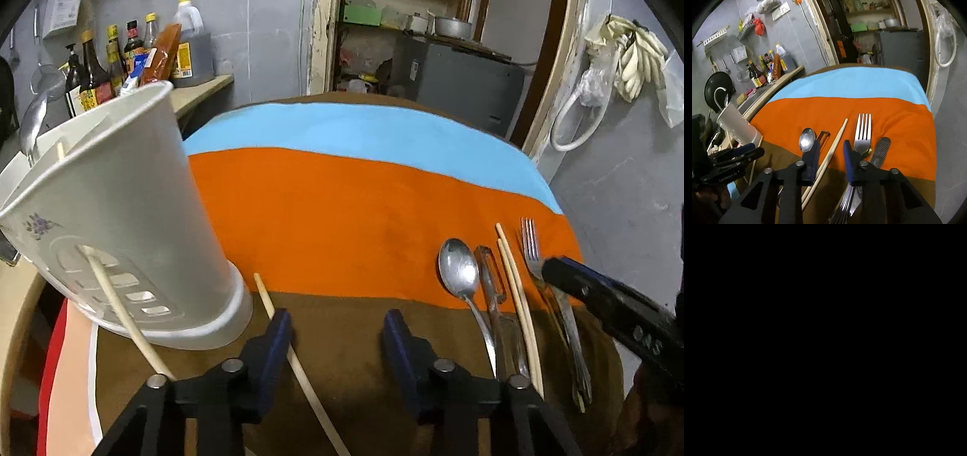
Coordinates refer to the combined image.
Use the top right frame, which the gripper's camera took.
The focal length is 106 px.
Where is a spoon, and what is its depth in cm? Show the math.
Pixel: (806, 140)
Edges: (801, 151), (812, 129)
Apparent span = sqrt((812 - 801)^2 + (151 - 129)^2) = 25 px
Physical span: about 4.3 cm
Depth = focal length * physical span / apparent span = 106 * 4.3 / 25 = 18.2 cm
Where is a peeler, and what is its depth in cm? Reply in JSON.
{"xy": [823, 136], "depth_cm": 17.8}
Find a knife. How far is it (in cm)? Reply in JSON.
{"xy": [881, 151], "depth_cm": 13.0}
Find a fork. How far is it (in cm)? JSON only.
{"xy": [862, 132], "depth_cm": 15.7}
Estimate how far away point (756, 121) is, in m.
0.316
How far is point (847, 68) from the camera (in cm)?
32.6
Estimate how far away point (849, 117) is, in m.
0.192
